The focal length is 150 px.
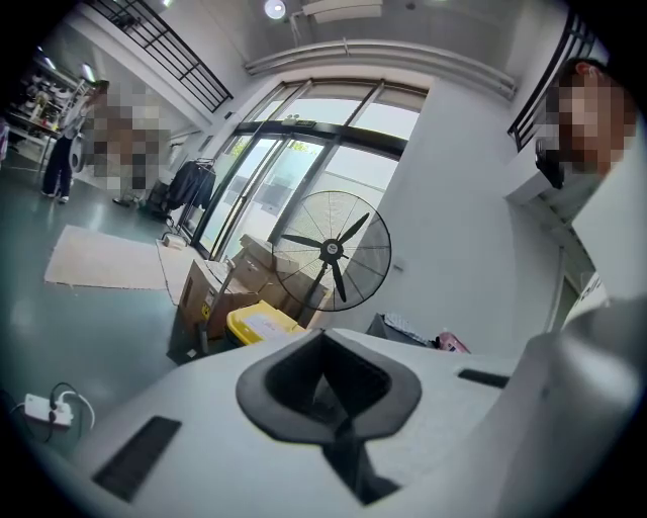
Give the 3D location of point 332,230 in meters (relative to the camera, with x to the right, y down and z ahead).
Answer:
(0.069, -0.181, 0.985)

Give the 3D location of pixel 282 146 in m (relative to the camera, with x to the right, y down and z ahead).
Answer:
(-0.619, -1.777, 2.073)

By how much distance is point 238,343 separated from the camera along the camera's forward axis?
55.7 centimetres

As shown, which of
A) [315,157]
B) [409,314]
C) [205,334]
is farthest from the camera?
[315,157]

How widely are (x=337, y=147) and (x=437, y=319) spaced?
2.310m

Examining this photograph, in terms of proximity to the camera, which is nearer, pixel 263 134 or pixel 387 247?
pixel 387 247

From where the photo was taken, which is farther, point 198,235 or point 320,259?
point 198,235

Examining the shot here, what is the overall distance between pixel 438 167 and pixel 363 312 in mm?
1516

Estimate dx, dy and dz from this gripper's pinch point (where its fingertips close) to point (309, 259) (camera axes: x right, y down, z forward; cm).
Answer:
(-8.6, -4.1, 90.2)

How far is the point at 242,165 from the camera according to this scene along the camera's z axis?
7.609 ft

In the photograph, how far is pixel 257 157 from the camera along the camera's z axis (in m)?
2.240

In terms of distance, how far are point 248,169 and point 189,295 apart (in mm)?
2234

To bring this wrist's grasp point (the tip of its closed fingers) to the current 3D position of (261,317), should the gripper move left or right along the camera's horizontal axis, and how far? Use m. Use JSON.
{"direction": "left", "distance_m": 0.317}

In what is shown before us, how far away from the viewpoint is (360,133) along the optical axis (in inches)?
66.82

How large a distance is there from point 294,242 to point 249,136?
3.145m

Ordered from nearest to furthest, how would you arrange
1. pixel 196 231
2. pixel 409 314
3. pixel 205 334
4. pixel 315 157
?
pixel 205 334
pixel 409 314
pixel 315 157
pixel 196 231

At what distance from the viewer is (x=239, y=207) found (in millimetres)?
2072

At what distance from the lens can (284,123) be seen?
6.831ft

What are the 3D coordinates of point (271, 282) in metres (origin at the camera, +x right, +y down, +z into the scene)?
(-0.419, 0.210, 1.232)

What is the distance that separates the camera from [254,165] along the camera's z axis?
7.271 ft

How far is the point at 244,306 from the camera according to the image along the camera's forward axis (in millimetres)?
1054

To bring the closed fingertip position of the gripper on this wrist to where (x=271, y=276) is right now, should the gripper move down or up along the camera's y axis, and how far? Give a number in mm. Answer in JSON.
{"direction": "down", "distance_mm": 103}

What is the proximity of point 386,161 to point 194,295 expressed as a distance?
2.421 meters

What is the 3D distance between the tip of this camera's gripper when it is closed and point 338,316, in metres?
1.179

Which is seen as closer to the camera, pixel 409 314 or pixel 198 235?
pixel 409 314

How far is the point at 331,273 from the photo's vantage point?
100.6cm

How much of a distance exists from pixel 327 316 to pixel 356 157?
194.3cm
